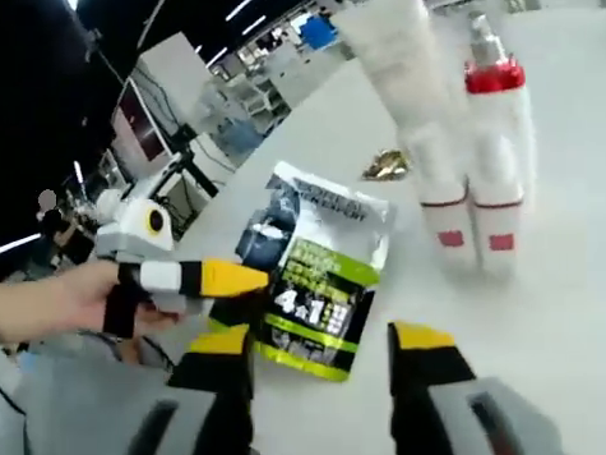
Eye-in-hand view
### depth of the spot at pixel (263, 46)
About 4.45 meters.

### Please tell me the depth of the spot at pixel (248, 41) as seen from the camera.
About 4.39 meters.

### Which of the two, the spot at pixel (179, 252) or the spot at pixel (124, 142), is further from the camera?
The spot at pixel (124, 142).

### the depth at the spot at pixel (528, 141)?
About 0.11 meters.

